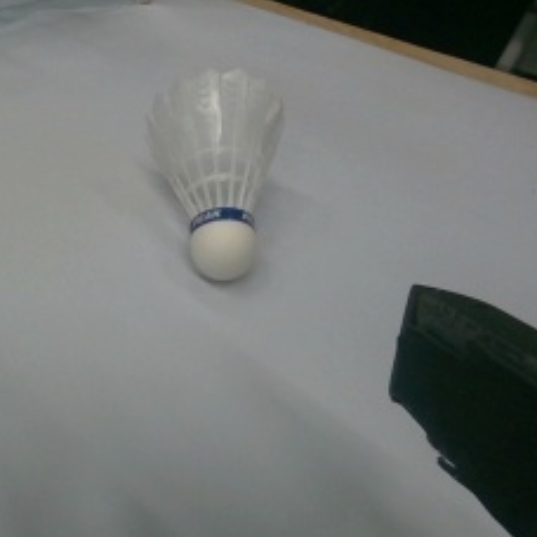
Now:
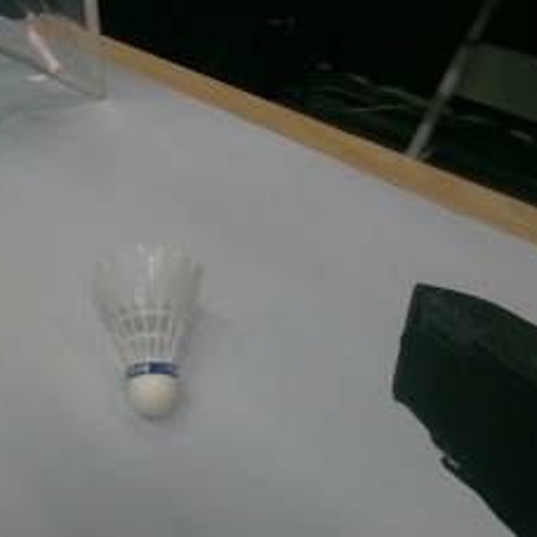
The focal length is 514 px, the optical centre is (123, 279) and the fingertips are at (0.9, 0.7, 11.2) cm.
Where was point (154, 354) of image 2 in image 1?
[227, 200]
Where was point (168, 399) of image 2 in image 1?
[243, 250]
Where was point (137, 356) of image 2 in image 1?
[205, 204]
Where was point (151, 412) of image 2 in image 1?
[221, 269]
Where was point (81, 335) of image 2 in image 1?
[130, 201]
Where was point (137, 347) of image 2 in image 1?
[205, 193]
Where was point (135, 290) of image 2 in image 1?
[204, 122]
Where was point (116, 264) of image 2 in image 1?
[179, 95]
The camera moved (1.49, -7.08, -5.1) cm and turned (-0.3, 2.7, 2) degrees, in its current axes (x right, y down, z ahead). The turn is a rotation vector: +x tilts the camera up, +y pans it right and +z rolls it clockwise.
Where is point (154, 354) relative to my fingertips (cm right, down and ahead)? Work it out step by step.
In image 1: (227, 200)
Lens distortion: small
With the camera's turn undone = (227, 200) rotated by (0.3, -2.7, -2) degrees = (199, 195)
Disparity in y = 195 - 354 = -159 px
Pixels from centre = 195 - 279 = -84 px
Depth = (focal length × move down - pixels from centre × move ahead) / disparity = (514 × (-7.08) - (-84) × (-5.1)) / (-159) = (-3639.12 - 428.4) / (-159) = -4067.52 / (-159) = 25.6 cm
Right of the camera = (x - centre x) × depth / focal length = (154 - 123) × 25.6 / 514 = 1.5 cm
Down from the camera = (y - centre y) × depth / focal length = (354 - 279) × 25.6 / 514 = 3.7 cm
Offset = (right, down, depth) - fingertips = (1.5, 3.7, 25.6) - (0.9, 0.7, 11.2) = (0.6, 3.0, 14.4) cm
Would closing now pinch that exact spot? no
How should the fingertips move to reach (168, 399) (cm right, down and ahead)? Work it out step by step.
In image 1: (243, 250)
Lens distortion: small
With the camera's turn undone = (243, 250) rotated by (0.3, -2.7, -2) degrees = (217, 244)
Disparity in y = 244 - 399 = -155 px
Pixels from centre = 244 - 279 = -35 px
Depth = (focal length × move down - pixels from centre × move ahead) / disparity = (514 × (-7.08) - (-35) × (-5.1)) / (-155) = (-3639.12 - 178.5) / (-155) = -3817.62 / (-155) = 24.6 cm
Right of the camera = (x - centre x) × depth / focal length = (168 - 123) × 24.6 / 514 = 2.2 cm
Down from the camera = (y - centre y) × depth / focal length = (399 - 279) × 24.6 / 514 = 5.7 cm
Offset = (right, down, depth) - fingertips = (2.2, 5.7, 24.6) - (0.9, 0.7, 11.2) = (1.3, 5.0, 13.4) cm
Would closing now pinch that exact spot? no
